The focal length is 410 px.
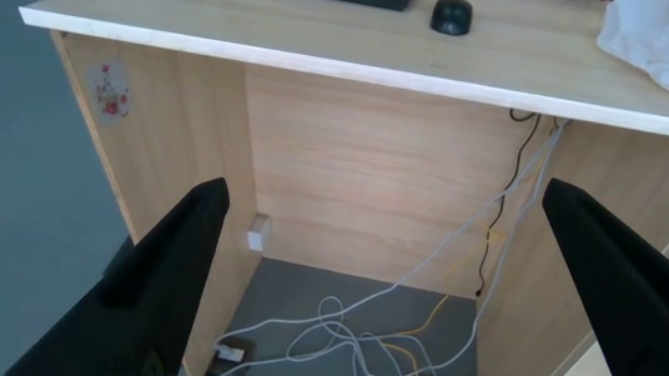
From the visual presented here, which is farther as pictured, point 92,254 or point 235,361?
point 92,254

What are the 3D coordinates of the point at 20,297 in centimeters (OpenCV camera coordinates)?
(-99.2, 34.9, 134.0)

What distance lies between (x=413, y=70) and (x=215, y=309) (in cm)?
92.2

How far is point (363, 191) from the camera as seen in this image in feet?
3.712

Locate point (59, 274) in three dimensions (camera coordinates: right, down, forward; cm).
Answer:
(-91.2, 28.8, 140.3)

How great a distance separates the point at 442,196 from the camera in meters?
1.086

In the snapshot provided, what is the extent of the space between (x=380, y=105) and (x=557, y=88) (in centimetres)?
57.2

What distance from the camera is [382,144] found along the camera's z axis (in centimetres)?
102.4

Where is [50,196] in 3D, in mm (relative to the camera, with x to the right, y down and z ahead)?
(-1042, 34, 1567)

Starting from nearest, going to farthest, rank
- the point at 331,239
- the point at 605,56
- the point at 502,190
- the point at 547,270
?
the point at 605,56, the point at 547,270, the point at 502,190, the point at 331,239

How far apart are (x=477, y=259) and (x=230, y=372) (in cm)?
77.7

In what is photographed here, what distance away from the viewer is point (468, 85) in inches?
15.63

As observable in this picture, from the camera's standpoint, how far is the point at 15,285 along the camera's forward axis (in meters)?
1.372

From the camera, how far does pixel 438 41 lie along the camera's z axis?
0.484 metres

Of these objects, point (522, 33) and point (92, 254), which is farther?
point (92, 254)

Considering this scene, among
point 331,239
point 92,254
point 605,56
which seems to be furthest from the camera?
point 92,254

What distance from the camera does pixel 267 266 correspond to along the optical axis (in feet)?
4.506

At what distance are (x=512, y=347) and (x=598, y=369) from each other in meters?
0.282

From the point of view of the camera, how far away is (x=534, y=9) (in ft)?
2.029

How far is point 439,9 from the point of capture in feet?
1.685

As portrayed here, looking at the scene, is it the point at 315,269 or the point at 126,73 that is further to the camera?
the point at 315,269

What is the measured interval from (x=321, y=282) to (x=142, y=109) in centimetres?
84.6

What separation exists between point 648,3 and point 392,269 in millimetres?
998
